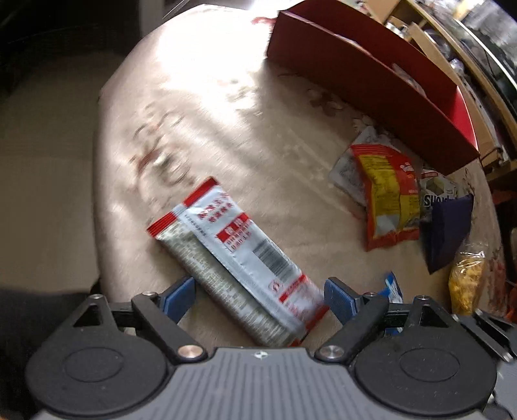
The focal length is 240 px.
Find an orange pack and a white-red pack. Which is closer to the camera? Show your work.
Orange pack: at (388, 172), depth: about 18.7 cm
White-red pack: at (209, 212), depth: about 15.3 cm
Compare the depths: 15.3 < 18.7
Answer: white-red pack
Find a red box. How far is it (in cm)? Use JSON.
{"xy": [435, 126], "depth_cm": 19.6}
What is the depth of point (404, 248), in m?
0.20
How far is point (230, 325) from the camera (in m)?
0.15
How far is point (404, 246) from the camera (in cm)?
20.3
